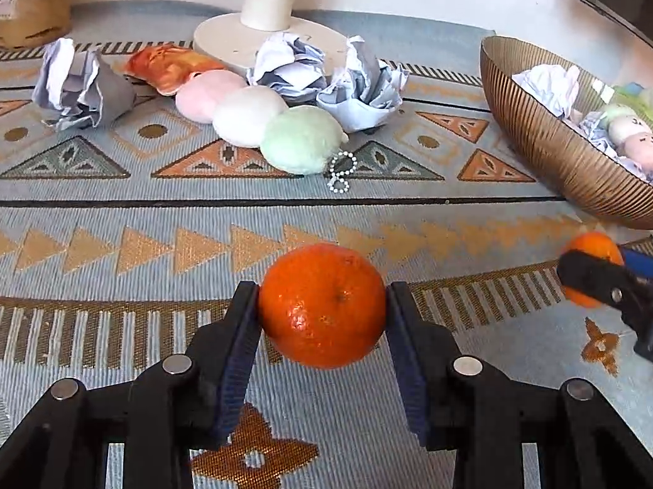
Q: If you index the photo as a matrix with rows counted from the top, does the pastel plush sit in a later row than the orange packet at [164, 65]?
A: yes
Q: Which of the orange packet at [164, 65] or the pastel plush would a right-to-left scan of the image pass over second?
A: the orange packet
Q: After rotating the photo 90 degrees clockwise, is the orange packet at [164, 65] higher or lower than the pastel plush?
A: higher
